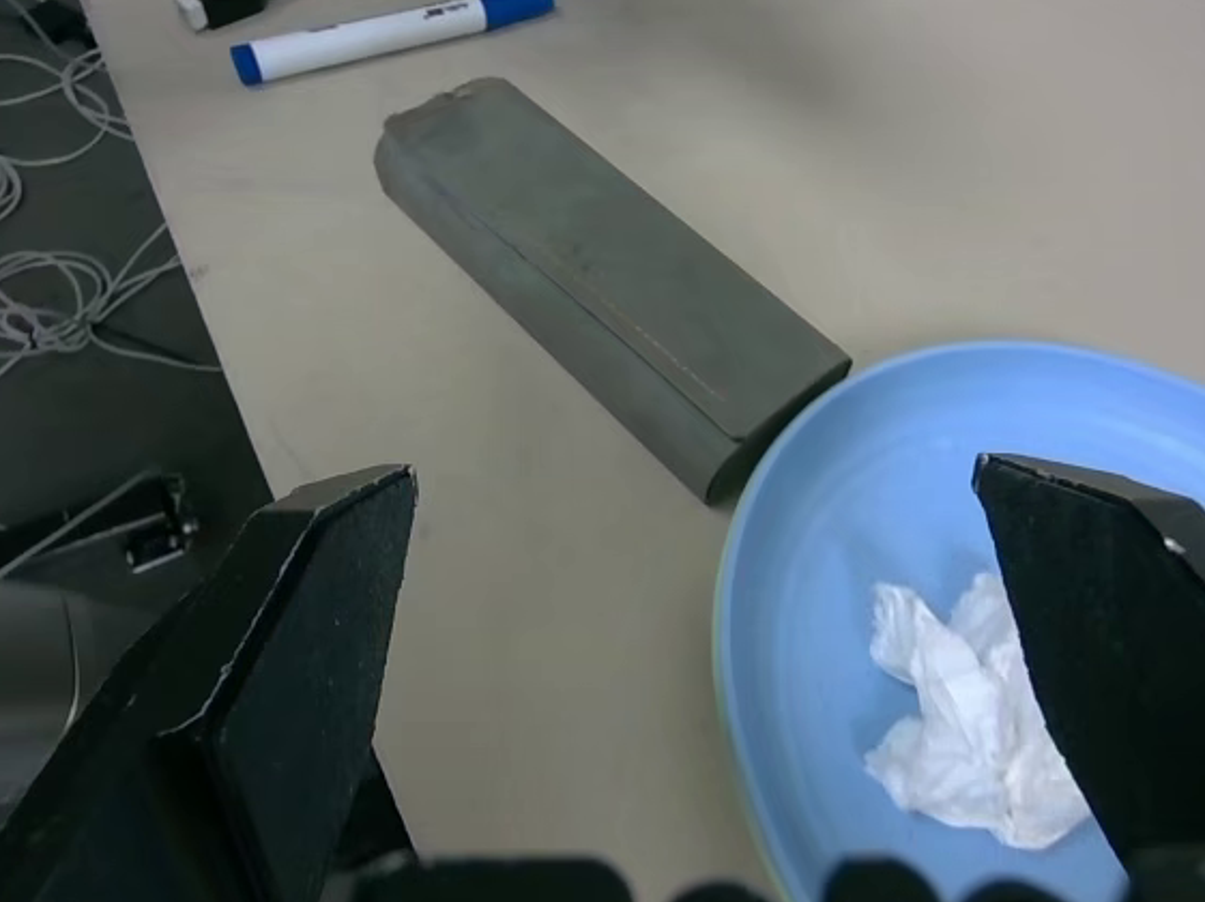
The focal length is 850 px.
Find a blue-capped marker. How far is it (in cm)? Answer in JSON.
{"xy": [314, 48], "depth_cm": 30.2}
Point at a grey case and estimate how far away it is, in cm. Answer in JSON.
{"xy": [686, 348], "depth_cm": 22.0}
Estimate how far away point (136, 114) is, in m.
0.288
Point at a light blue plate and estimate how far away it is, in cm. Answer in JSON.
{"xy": [858, 499], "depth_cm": 21.4}
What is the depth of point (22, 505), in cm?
90.0
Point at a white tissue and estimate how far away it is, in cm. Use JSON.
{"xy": [978, 761], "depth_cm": 17.2}
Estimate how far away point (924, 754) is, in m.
0.176
